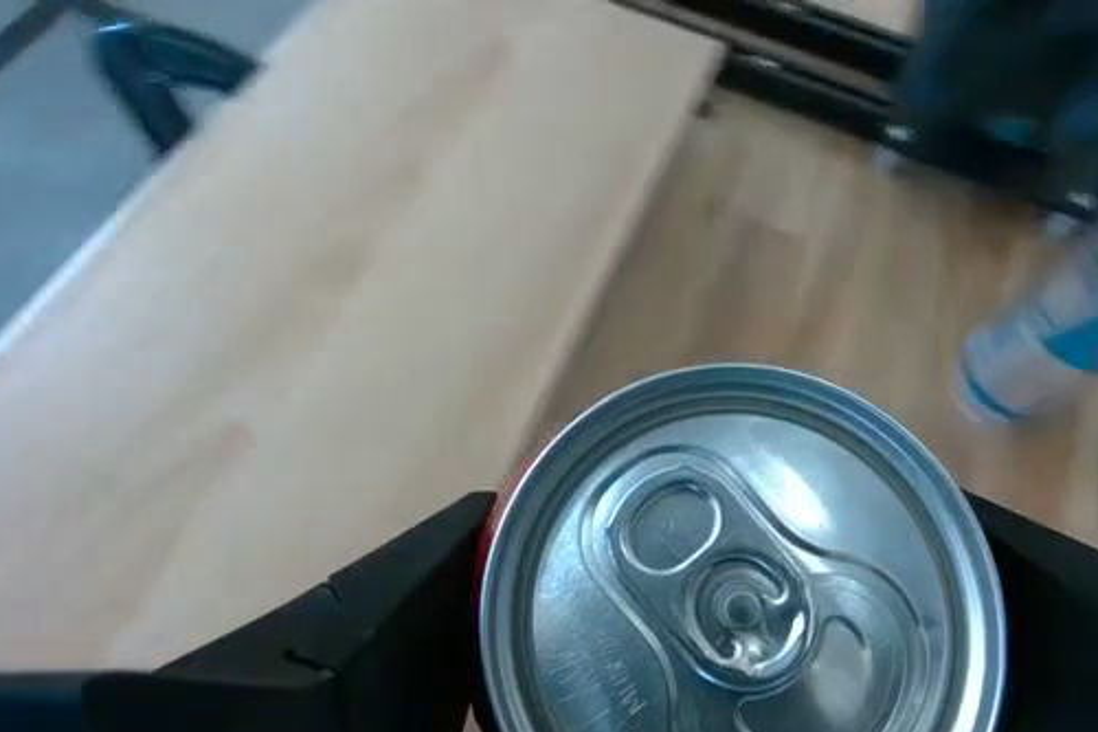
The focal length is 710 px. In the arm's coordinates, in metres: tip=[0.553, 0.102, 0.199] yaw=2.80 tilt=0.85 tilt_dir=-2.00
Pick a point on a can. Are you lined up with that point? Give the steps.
Can: at (743, 614)
Spot straight below the gripper: (713, 525)
Gap right in the picture ≈ -0.002 m
Gap up in the picture ≈ -0.019 m
Picture right, in the arm's axes = (cos(yaw), sin(yaw)) = (cos(2.80), sin(2.80)) = (-0.942, 0.335)
Picture up, in the arm's axes = (-sin(yaw), cos(yaw)) = (-0.335, -0.942)
Move = gap right × picture right + gap up × picture up = -0.002 × (-0.942, 0.335) + (-0.019) × (-0.335, -0.942) = (0.008, 0.017) m
Target = tip + move = (0.553, 0.102) + (0.008, 0.017) = (0.561, 0.119) m
Distance to move = √(0.008² + 0.017²) = 0.019 m
Lined up (within 0.02 m)? 0.019 < 0.02, so yes
